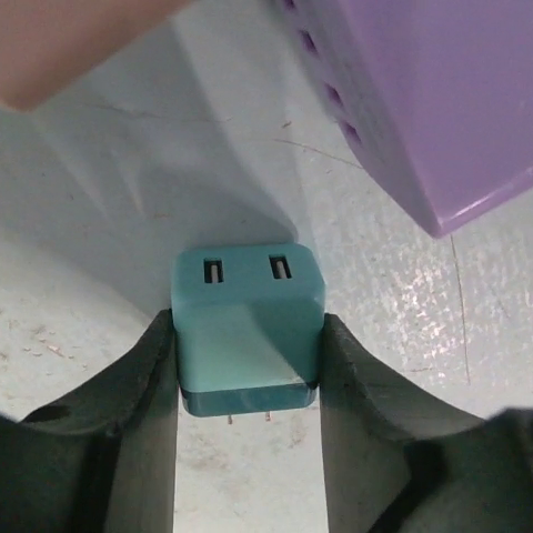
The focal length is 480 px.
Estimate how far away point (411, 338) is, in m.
0.173
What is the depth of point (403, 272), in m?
0.155
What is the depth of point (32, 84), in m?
0.064
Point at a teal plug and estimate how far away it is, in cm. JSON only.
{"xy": [248, 289], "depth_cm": 12.3}
